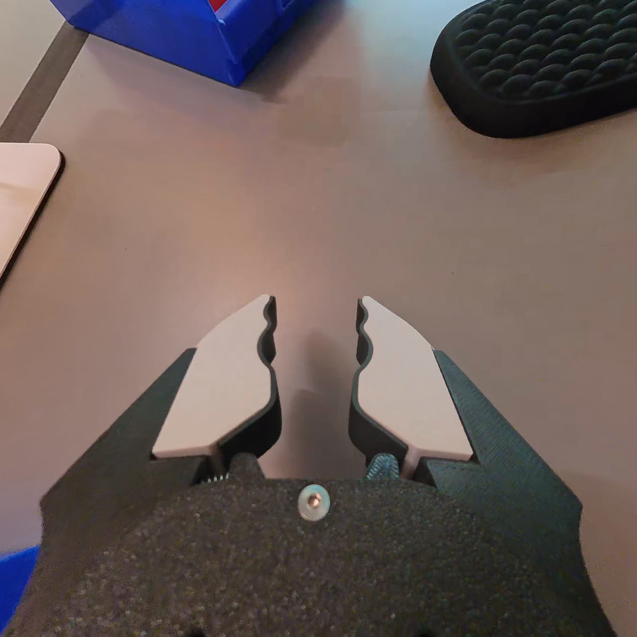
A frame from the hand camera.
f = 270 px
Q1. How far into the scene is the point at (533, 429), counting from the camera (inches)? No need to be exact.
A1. 6 inches

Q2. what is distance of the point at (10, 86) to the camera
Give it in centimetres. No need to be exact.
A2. 30 centimetres

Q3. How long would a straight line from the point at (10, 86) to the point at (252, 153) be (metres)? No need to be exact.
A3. 0.32 metres

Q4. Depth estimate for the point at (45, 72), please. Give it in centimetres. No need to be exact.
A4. 30 centimetres

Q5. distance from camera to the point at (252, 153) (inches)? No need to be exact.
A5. 9 inches

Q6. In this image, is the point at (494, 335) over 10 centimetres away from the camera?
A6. yes

